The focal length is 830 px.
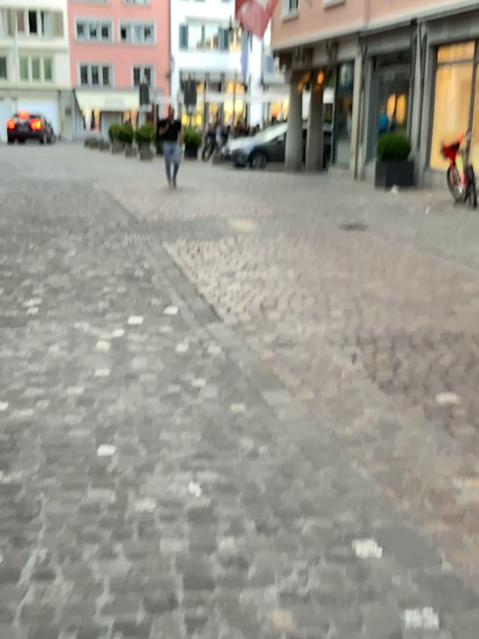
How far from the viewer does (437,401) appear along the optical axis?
13.3ft

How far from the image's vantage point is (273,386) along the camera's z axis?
14.0 feet

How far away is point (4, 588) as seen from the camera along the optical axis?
2339 millimetres

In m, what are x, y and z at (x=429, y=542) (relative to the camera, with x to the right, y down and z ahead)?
(0.61, 0.72, 2.71)

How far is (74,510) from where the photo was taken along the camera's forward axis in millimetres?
2836

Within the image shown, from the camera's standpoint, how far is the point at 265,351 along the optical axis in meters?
4.90

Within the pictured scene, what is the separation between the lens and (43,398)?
3965 mm

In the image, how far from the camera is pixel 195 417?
3.79 m

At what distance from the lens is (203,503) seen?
2.93 metres

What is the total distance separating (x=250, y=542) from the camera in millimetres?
2674
